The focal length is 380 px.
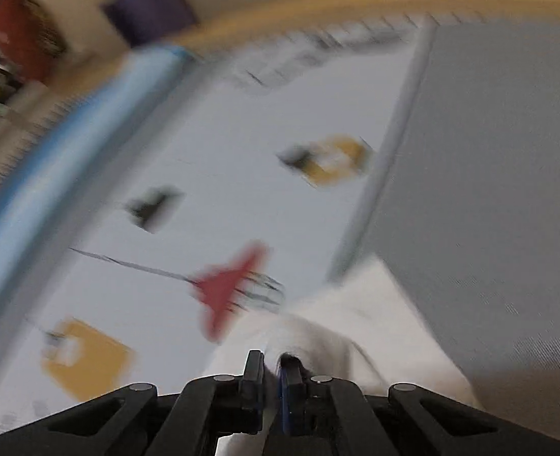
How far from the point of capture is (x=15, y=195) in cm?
72.9

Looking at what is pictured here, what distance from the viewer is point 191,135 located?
510 millimetres

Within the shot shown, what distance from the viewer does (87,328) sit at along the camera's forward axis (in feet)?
1.07

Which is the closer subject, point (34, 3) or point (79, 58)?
point (34, 3)

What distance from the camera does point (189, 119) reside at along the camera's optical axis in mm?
550

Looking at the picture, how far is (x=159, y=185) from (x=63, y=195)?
20.1 centimetres

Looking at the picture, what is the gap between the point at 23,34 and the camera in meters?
0.91

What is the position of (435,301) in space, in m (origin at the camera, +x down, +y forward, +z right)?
(0.042, 0.211, 0.092)

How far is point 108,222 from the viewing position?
44.7 cm

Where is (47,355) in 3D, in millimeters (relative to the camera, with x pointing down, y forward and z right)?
(125, 324, -241)

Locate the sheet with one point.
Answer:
[531, 183]

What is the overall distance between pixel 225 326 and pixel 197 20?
44.79 inches

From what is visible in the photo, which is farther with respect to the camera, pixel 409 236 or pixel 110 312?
pixel 110 312

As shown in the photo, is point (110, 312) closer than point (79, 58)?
Yes

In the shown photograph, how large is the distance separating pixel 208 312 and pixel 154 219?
0.17 m

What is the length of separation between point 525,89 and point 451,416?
1.217ft

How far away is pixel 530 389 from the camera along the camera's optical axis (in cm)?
15.1

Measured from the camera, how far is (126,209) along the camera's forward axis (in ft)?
1.46
